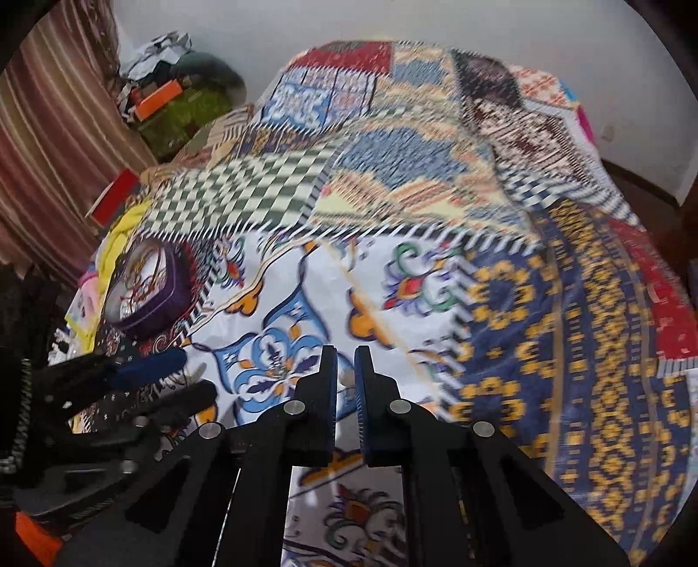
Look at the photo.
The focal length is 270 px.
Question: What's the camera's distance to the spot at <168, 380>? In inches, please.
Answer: The spot at <168, 380> sits about 6.7 in away.

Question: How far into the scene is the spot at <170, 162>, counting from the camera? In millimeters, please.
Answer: Approximately 805 mm.

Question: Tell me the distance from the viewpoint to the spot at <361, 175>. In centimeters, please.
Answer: 21.7 cm or so.

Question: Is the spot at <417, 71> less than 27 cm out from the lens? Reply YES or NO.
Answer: NO

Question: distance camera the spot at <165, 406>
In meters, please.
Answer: That's 0.103 m.

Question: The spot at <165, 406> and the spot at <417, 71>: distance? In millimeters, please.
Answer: About 654 mm, straight-line.

